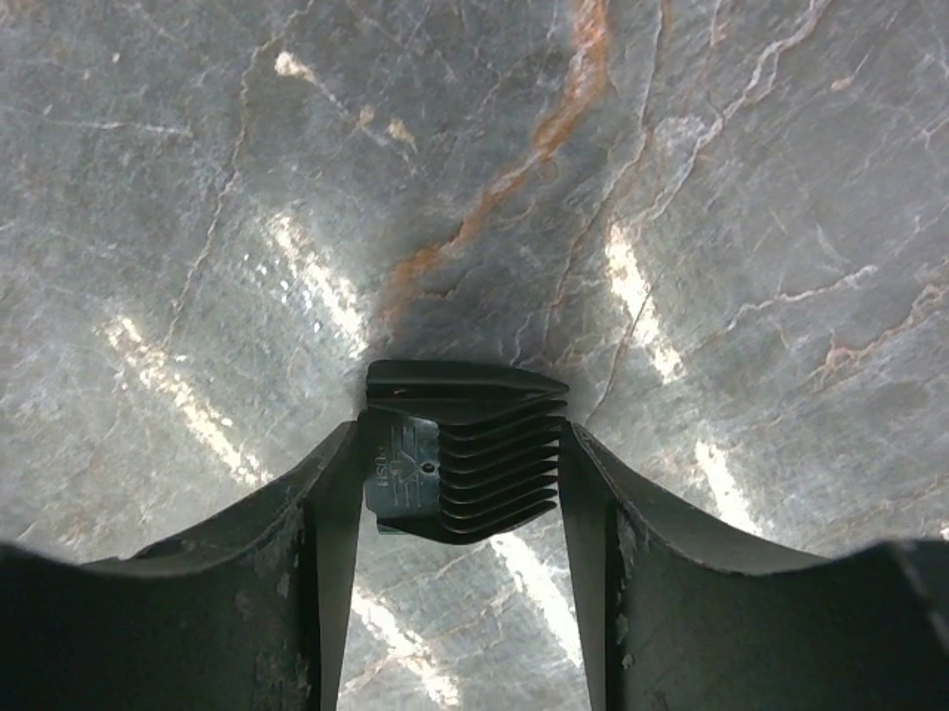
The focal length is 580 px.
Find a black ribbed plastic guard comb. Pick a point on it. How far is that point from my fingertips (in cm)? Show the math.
Where the fingertips would meet: at (464, 438), depth ≈ 14.9 cm
Black ribbed plastic guard comb: at (463, 436), depth ≈ 13.6 cm
Forward = object depth - fingertip depth = 13.6 - 14.9 = -1.3 cm
Right of the fingertips ≈ 0.0 cm
Down from the fingertips ≈ -0.2 cm
Distance = sqrt(forward^2 + right^2 + down^2) = sqrt((-1.3)^2 + 0.0^2 + (-0.2)^2) = 1.3 cm
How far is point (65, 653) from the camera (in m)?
0.043
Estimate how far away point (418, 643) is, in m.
0.197
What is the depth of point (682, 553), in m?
0.070
